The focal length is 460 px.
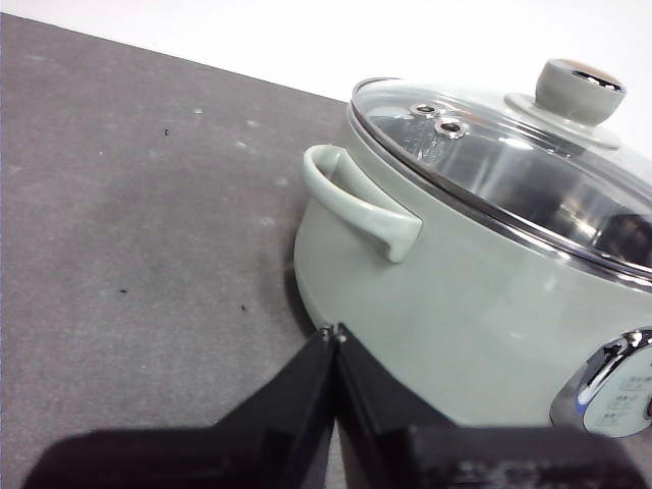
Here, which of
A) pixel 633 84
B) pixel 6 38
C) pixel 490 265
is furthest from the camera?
pixel 633 84

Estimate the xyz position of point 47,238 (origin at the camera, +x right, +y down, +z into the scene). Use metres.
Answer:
(-0.181, -0.004, 0.293)

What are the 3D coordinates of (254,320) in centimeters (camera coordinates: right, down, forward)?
(-5.0, 4.8, 29.2)

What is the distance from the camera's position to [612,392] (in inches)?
8.55

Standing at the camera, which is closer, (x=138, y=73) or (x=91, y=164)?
(x=91, y=164)

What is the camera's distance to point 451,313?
0.21 m

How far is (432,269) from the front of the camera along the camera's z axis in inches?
8.29

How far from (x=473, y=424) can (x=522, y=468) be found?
0.633 feet

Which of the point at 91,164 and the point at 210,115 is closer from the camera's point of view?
the point at 91,164

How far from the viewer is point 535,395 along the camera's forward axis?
0.705 feet

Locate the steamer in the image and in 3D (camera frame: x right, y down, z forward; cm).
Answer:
(468,316), at (6.0, 3.2, 20.9)

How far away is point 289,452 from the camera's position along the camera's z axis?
0.237ft

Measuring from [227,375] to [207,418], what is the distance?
28 mm

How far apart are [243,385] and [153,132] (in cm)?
31.1

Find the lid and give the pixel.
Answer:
[509,152]

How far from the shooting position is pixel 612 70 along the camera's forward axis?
863 mm

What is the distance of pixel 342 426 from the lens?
108mm

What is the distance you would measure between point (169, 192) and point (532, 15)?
695mm

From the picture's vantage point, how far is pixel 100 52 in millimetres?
600
